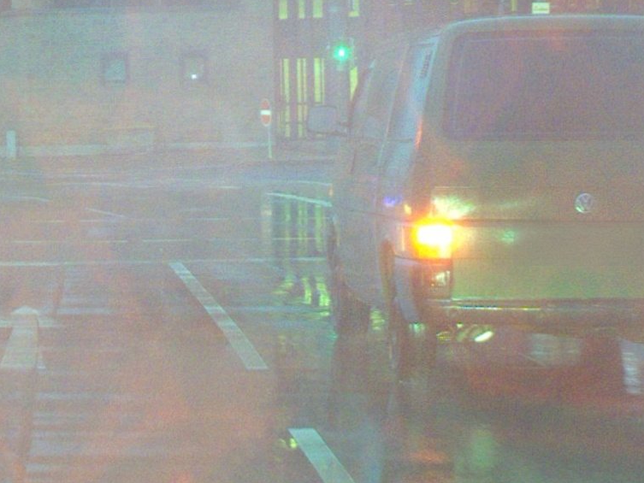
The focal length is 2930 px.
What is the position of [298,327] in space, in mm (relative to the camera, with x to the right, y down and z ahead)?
(-114, 426, 14588)

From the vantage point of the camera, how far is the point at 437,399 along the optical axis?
14.6m

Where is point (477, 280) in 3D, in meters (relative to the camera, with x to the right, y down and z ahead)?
(0.77, 0.19, 14.49)

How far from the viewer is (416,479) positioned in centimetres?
1452

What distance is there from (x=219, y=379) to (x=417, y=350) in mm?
989

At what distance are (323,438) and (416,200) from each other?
1.90 metres

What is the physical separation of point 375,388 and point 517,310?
79 cm

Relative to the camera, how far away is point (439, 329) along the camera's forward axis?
1460 cm

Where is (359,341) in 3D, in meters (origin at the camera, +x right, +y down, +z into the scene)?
(0.18, 0.49, 14.55)

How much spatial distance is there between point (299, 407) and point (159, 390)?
70 cm

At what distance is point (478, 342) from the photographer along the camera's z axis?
14.7 m

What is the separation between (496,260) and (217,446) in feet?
5.41

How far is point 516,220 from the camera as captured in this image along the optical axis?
1455 cm

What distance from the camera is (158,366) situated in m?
14.5

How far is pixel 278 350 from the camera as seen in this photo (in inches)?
570

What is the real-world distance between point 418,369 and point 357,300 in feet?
1.47

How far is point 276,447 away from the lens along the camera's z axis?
47.2ft

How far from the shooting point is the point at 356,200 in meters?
14.6
